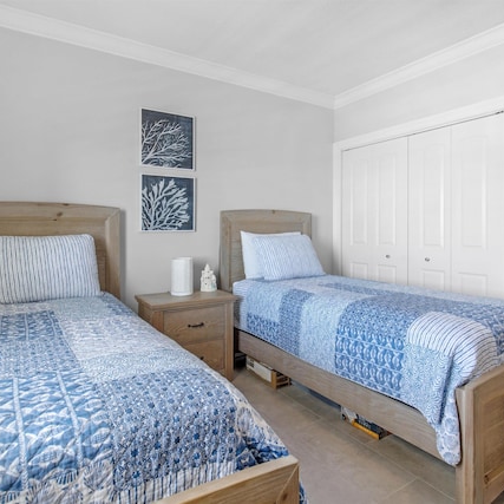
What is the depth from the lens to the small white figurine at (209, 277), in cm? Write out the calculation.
Edge pixels: (207, 263), (207, 292)
Physical size across the line of sight ≈ 22.8 cm
Apparent size = 292 − 263 = 29 px
Focal length ≈ 360 px
Distance from the camera = focal length × physical size ÷ apparent size = 360 × 22.8 ÷ 29 = 283.0 cm
